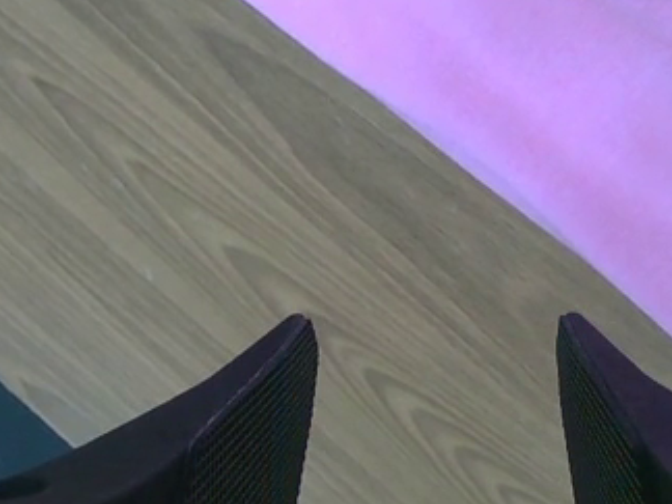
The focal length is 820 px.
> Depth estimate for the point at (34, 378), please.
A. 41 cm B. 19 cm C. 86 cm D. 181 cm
A.
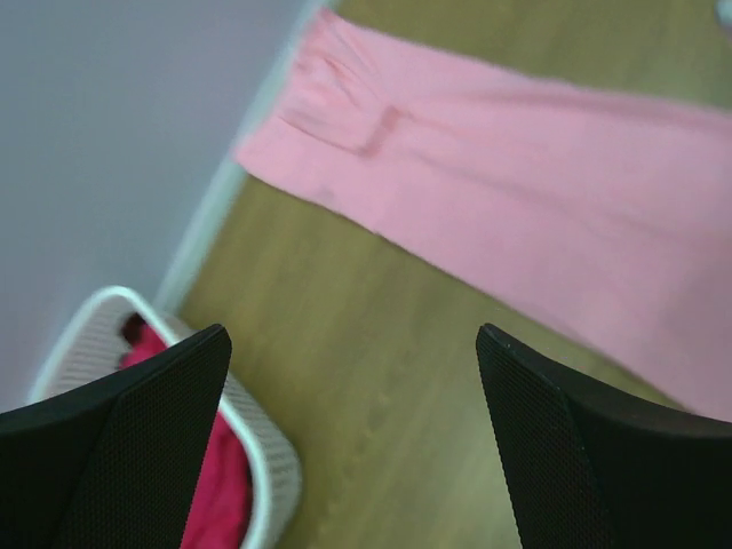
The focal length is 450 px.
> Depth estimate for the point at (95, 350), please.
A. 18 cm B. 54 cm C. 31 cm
B.
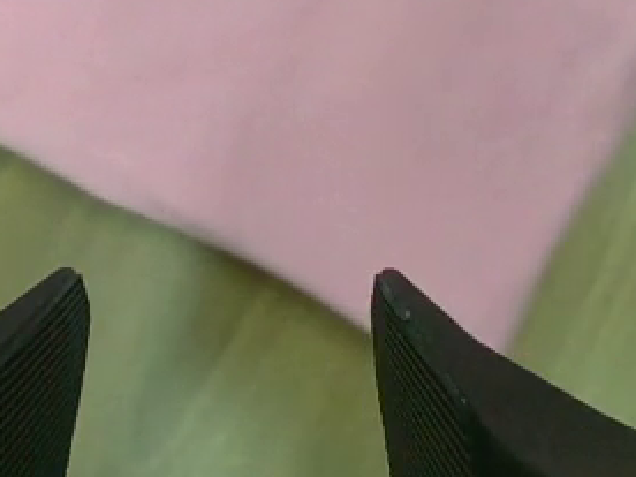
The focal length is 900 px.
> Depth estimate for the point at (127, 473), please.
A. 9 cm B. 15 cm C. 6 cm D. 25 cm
D.
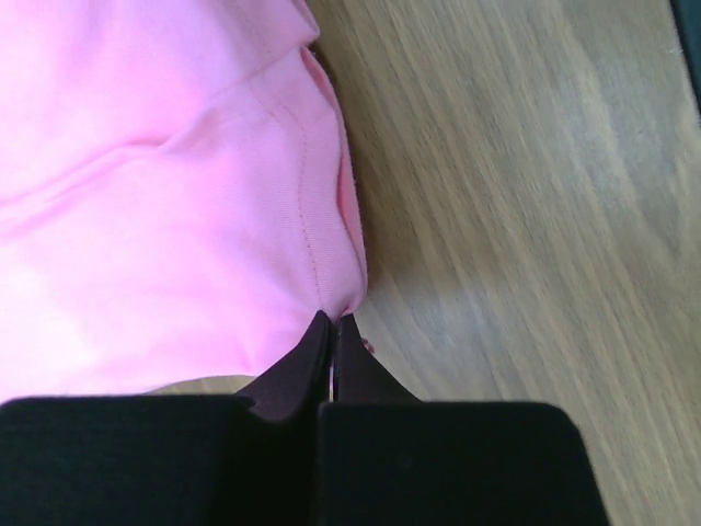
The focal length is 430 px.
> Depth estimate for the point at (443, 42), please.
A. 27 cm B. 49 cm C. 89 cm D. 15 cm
D.
